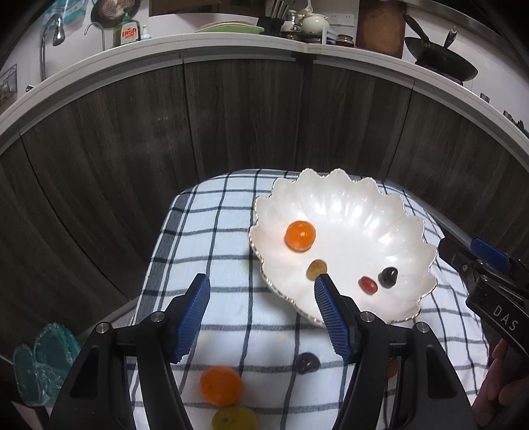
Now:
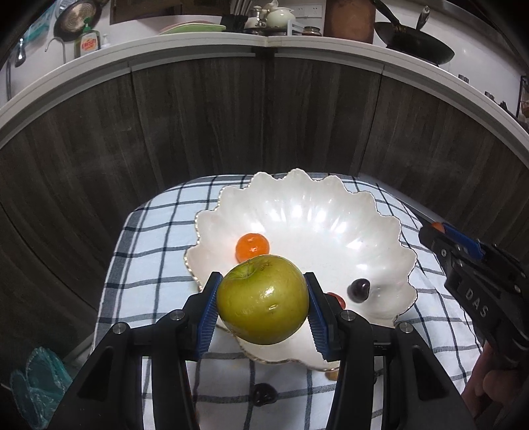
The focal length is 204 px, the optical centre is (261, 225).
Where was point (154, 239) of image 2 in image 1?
[203, 221]
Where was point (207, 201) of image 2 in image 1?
[254, 191]
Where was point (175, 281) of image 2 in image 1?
[226, 259]
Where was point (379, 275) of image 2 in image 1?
[405, 266]
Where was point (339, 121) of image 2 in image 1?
[370, 130]
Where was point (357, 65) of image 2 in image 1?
[390, 79]
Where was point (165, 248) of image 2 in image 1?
[216, 229]
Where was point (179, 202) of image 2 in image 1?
[226, 189]
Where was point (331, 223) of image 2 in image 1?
[365, 218]
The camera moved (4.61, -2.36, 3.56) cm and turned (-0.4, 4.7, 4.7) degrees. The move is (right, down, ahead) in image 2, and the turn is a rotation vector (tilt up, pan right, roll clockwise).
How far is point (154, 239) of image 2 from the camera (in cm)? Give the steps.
In image 1: (203, 221)
Lens distortion: too large to triangulate
Estimated depth ~ 29.7 cm
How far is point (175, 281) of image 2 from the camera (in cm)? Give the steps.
In image 1: (226, 259)
Lens distortion: too large to triangulate
Estimated depth ~ 25.1 cm
